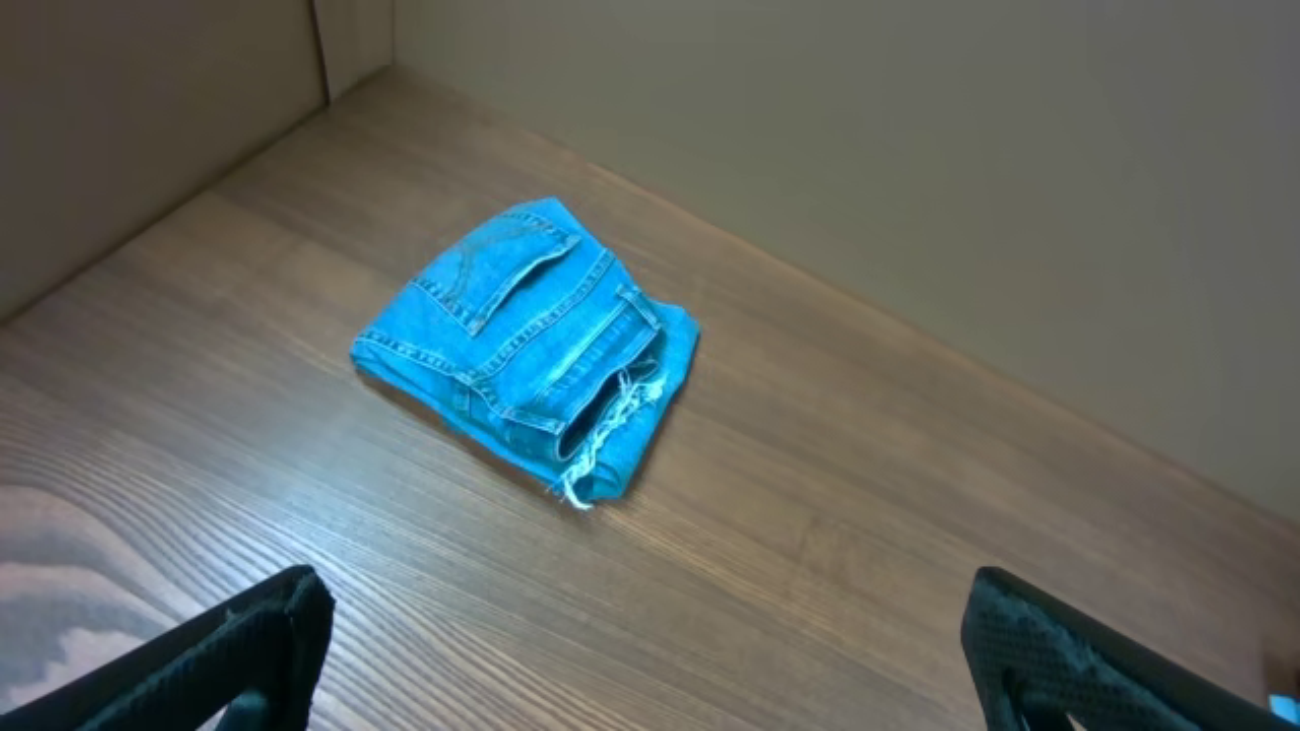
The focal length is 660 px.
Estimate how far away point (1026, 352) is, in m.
0.706
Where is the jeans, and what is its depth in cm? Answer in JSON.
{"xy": [531, 346], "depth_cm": 52.5}
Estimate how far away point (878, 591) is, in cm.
55.3
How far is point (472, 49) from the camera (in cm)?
71.2
